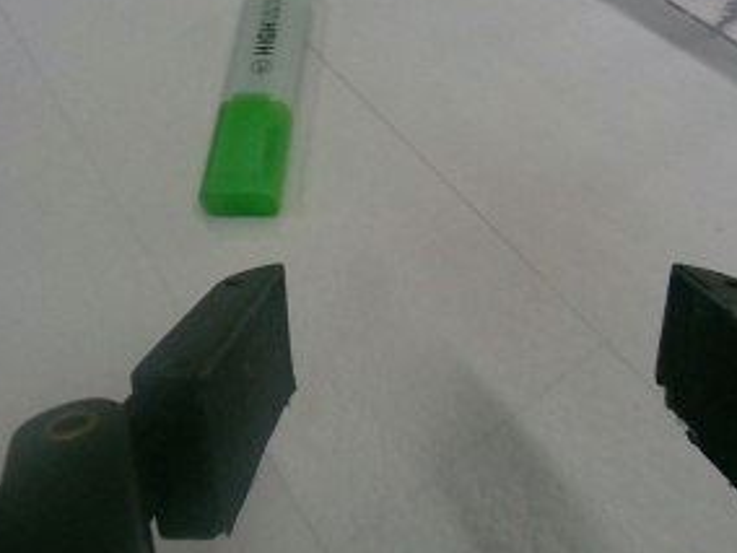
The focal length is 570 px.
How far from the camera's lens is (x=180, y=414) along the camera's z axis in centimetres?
6.8

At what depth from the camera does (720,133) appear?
0.196m

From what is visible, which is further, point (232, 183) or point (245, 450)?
point (232, 183)

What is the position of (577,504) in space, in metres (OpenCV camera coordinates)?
(0.052, 0.056, 0.135)

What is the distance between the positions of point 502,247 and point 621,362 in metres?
0.049

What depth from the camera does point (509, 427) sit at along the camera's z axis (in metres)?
0.145

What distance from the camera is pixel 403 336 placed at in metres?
0.160

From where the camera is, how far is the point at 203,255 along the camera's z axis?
0.581 ft

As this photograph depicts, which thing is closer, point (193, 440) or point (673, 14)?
point (193, 440)

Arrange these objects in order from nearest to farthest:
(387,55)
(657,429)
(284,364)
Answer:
(284,364), (657,429), (387,55)

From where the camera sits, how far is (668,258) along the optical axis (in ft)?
0.557

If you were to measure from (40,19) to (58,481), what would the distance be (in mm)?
245

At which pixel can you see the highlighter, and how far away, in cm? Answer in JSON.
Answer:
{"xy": [255, 86], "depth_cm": 19.6}

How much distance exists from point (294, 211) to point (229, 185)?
0.022 meters

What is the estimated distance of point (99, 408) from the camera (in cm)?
6.9

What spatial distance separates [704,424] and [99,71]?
0.760 feet

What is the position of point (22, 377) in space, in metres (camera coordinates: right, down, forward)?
(-0.091, 0.027, 0.159)

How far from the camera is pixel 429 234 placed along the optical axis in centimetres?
17.7
